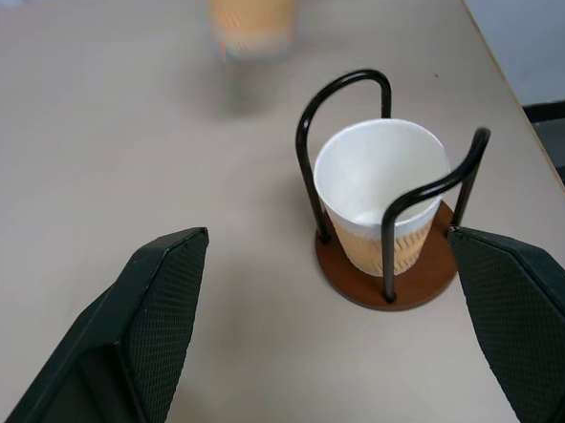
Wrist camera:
Could you estimate how far the point at <402, 296> is from the camera in inches? Number only.
9.9
Could you estimate how far the holder seen at <387, 268> is from the camera in inches? Number only.
8.6
Could you estimate how far the point at <535, 149> is from the camera in inches? Number only.
12.0
